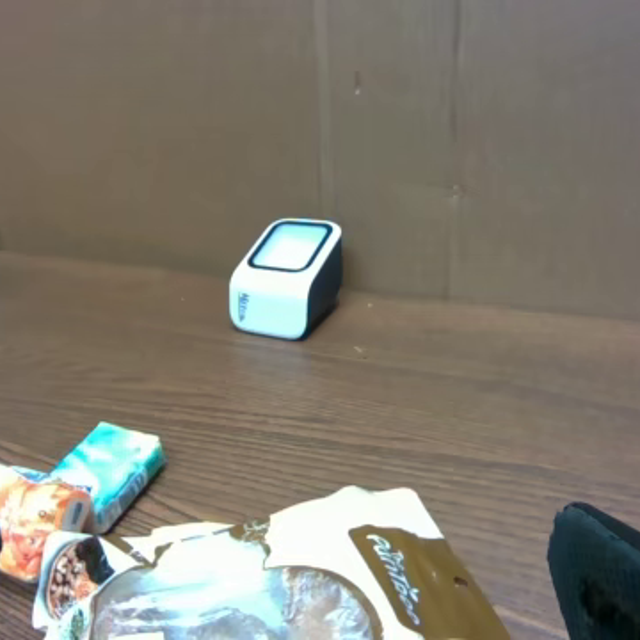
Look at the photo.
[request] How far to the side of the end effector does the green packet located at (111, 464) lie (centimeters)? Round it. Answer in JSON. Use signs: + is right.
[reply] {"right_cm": -11}
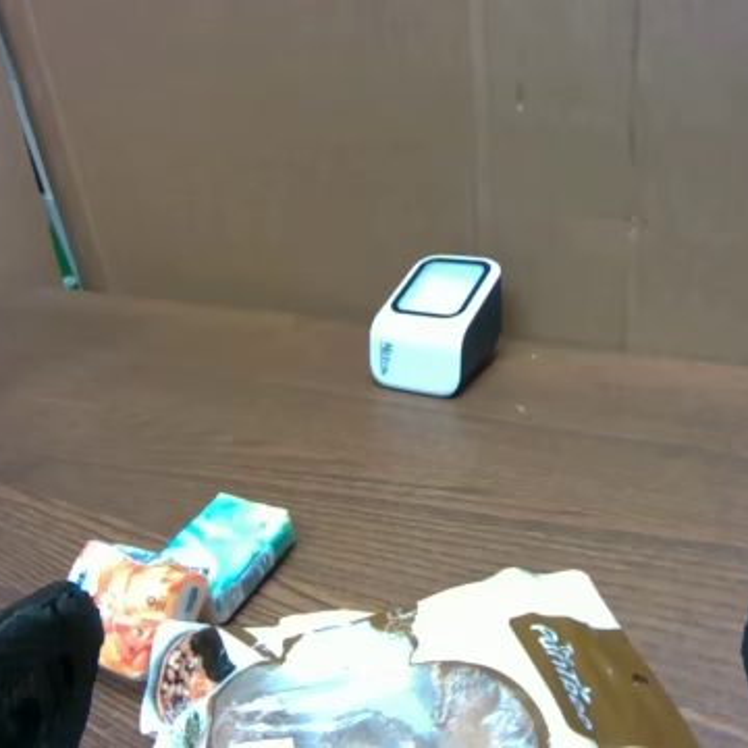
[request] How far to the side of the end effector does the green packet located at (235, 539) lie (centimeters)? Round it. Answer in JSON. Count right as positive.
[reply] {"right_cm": -11}
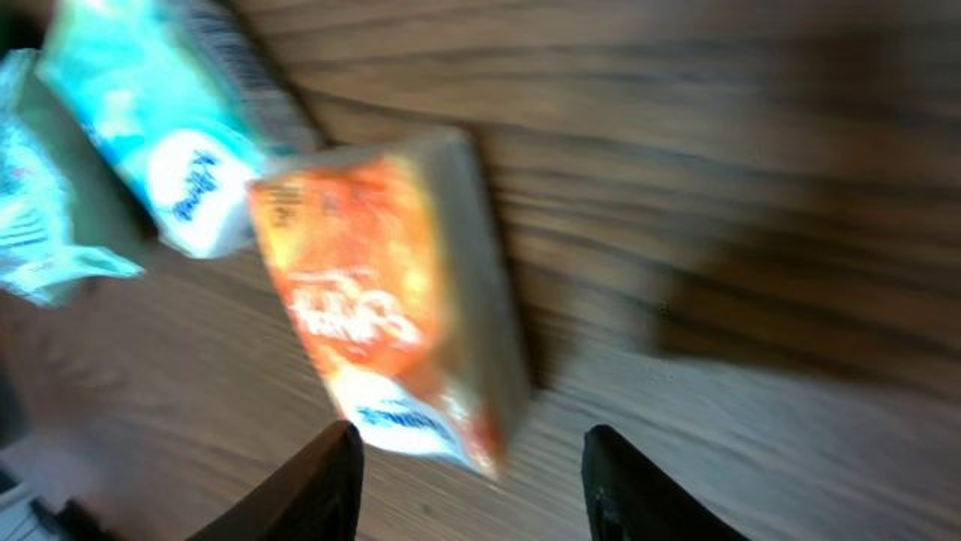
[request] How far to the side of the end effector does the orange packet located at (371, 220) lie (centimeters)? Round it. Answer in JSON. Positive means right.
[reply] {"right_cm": -2}
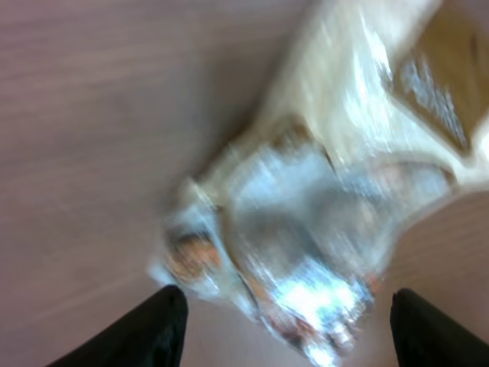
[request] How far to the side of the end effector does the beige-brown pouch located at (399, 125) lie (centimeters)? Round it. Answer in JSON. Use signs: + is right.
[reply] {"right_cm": 6}
